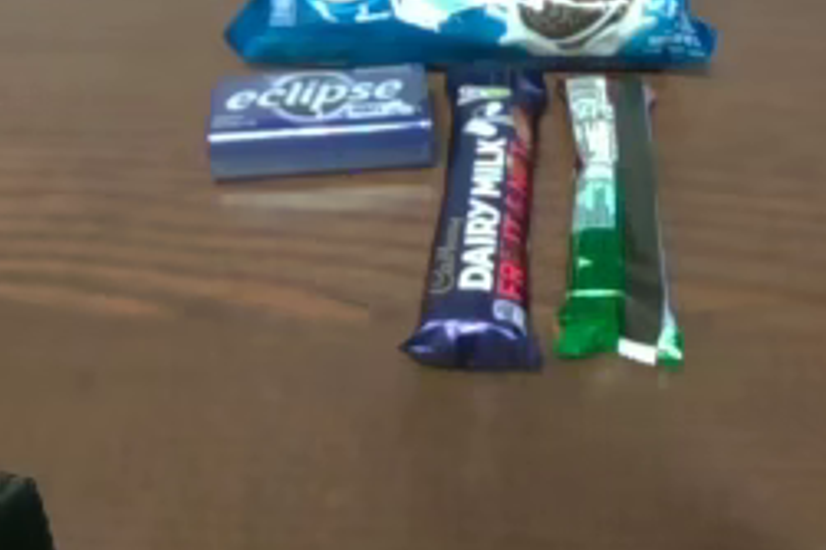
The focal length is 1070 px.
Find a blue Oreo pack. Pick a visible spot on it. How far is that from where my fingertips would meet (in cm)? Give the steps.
Where the fingertips would meet: at (524, 536), depth ≈ 9.5 cm
Blue Oreo pack: at (580, 11), depth ≈ 40.9 cm
Forward = object depth - fingertip depth = 40.9 - 9.5 = 31.4 cm
Right of the fingertips ≈ 1.8 cm
Down from the fingertips ≈ -8.9 cm
Distance = √(forward² + right² + down²) = √(31.4² + 1.8² + (-8.9)²) = 32.7 cm
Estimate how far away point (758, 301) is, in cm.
34.3
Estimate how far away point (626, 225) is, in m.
0.339
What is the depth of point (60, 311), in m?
0.331
